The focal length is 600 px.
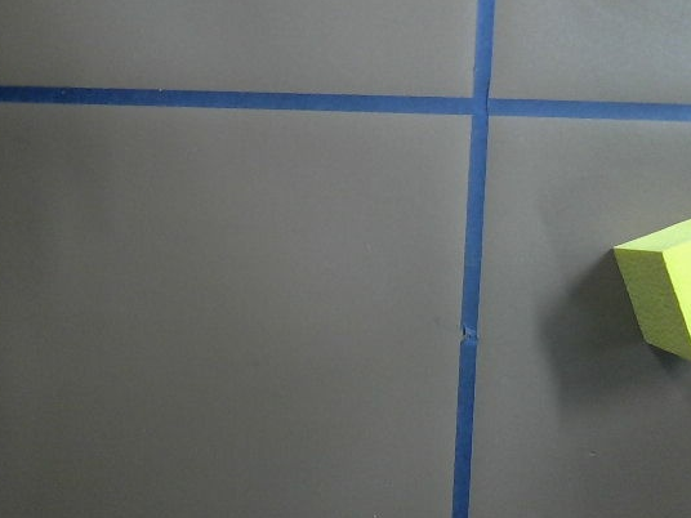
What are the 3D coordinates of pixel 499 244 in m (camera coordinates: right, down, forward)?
(0.091, -0.009, 0.357)

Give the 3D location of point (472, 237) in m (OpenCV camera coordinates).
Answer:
(0.075, -0.013, 0.357)

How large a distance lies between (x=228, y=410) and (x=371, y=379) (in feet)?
0.294

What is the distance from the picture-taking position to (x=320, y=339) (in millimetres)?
362

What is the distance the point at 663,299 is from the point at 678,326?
0.050ft

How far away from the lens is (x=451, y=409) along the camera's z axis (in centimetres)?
36.2

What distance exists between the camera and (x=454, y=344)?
0.361 meters

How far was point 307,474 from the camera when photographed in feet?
1.200

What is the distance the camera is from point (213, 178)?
1.175 feet

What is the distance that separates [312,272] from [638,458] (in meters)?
0.225

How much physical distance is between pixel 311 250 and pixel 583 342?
0.171 metres

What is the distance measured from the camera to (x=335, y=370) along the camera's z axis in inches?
14.28

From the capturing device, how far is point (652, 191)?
35.4 centimetres

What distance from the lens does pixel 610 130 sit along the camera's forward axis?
1.157 feet

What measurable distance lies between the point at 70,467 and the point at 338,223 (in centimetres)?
22.5

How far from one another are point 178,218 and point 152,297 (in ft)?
0.166

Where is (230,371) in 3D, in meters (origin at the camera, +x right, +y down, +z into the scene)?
(-0.070, 0.069, 0.364)

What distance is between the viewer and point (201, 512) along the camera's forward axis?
1.207ft
